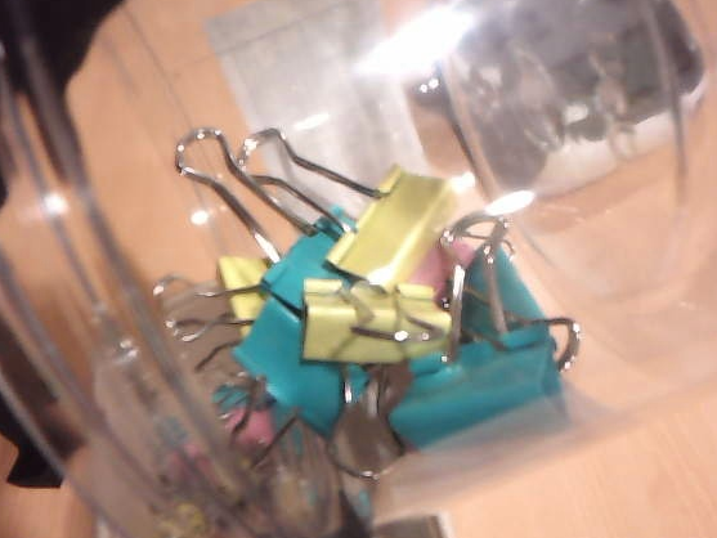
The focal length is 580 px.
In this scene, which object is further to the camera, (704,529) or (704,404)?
(704,404)

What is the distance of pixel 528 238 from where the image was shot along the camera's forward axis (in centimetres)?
33.7

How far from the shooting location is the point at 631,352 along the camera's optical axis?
0.294m

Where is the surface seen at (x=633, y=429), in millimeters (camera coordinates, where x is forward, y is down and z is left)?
(269, 73, -125)

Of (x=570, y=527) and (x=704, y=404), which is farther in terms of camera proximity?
(x=704, y=404)

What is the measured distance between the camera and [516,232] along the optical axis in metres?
0.339

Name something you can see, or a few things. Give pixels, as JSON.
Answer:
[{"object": "clear wall", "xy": [80, 395]}]

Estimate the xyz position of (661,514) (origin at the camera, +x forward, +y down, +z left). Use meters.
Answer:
(0.247, 0.103, -0.126)

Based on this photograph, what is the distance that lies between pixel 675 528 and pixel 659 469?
2.5 centimetres

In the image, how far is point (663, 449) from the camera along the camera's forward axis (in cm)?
26.4

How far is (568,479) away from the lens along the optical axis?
0.255m

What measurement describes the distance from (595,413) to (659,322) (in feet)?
0.221

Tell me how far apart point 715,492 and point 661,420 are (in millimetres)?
35

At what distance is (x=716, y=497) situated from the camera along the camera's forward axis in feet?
0.827

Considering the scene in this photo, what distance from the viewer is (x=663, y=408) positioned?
0.276 metres

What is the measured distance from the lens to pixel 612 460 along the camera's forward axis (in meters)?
0.261

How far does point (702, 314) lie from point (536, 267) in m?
0.086
